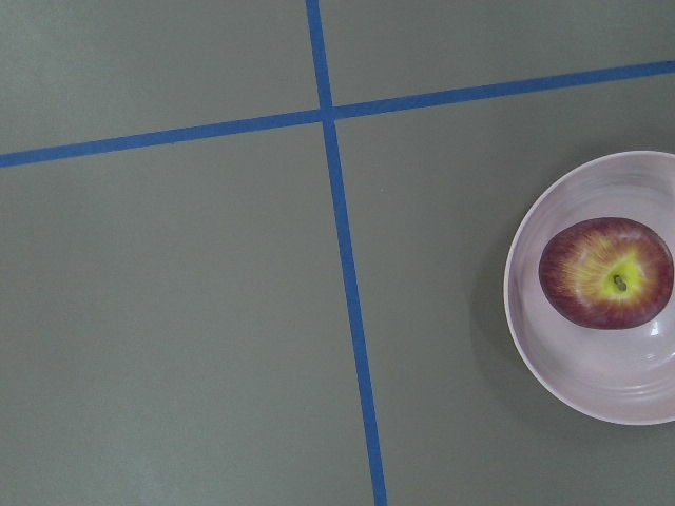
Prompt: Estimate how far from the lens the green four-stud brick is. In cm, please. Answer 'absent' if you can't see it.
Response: absent

Prompt: At which pixel can you see the plate, and how far away, in cm? Answer 'absent' if you can't see it.
Response: 548,358, 37.6 centimeters

Prompt: Report the depth value at the spot at 293,424. In cm, please.
Response: 39.4 centimeters

Prompt: For this image, determine the depth of the spot at 425,15. In cm, please.
Response: 38.1 centimeters

